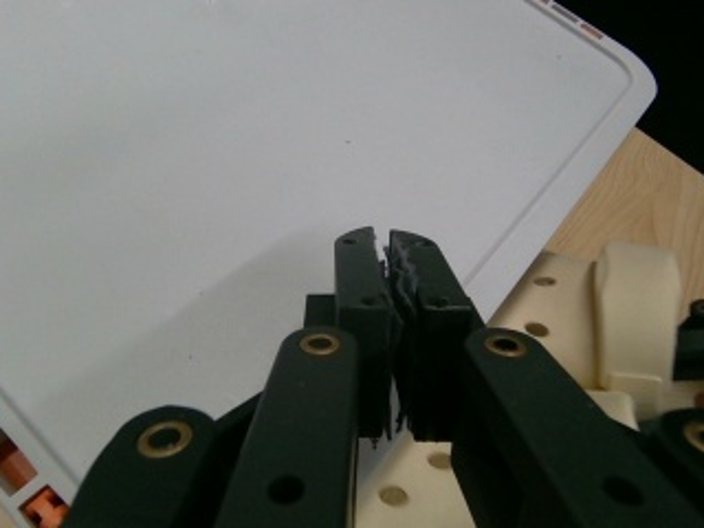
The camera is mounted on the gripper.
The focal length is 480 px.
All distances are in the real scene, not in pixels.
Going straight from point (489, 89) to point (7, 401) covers 6.2in.
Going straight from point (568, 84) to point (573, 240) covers 9.3in.
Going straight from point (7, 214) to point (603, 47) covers 8.2in.
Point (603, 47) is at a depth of 7.4in.
